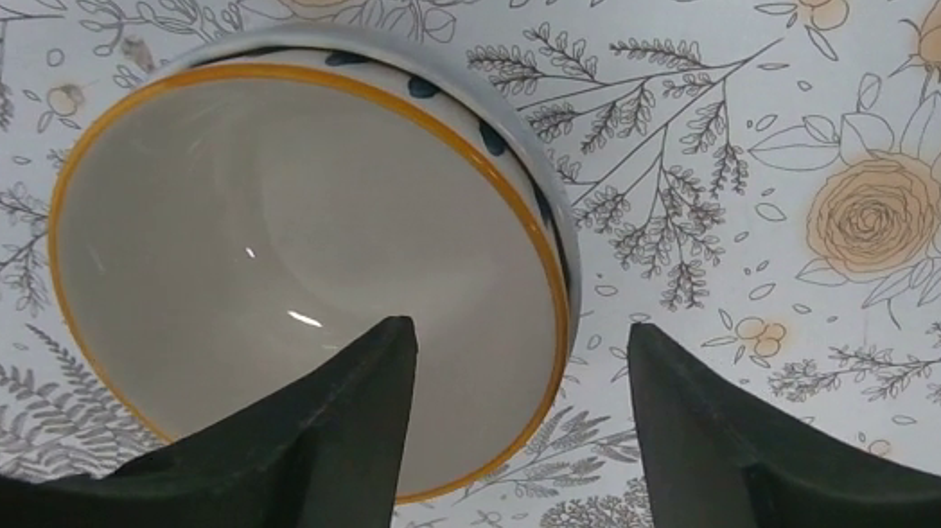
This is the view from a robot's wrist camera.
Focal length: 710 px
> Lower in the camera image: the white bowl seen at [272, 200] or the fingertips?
the fingertips
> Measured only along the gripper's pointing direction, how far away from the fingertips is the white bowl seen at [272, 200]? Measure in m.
0.049
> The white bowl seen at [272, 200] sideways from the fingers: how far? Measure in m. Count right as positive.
-0.067
